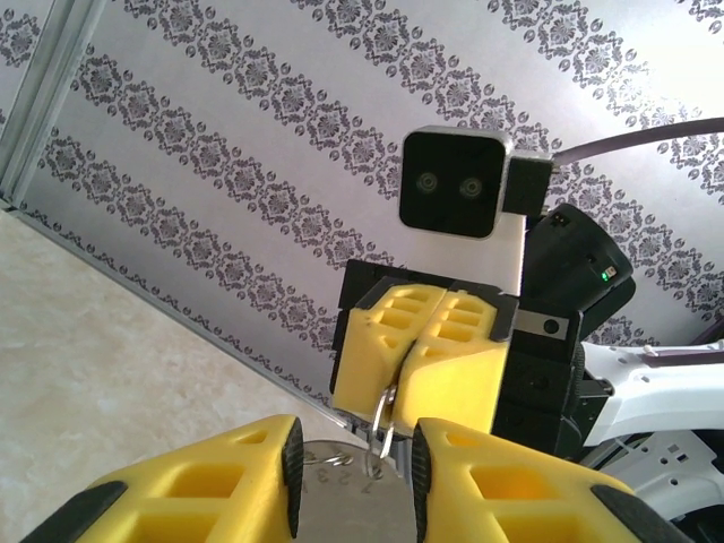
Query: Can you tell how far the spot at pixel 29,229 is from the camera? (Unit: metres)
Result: Depth: 0.601 m.
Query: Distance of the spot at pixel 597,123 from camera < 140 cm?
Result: Yes
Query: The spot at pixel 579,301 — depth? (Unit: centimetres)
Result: About 24.4 cm from the camera.
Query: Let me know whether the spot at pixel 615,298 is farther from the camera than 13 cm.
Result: Yes
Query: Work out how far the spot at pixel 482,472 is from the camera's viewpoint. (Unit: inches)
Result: The spot at pixel 482,472 sits about 2.8 in away.
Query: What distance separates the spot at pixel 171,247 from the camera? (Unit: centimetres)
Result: The camera is 69.4 cm from the spot at pixel 171,247.
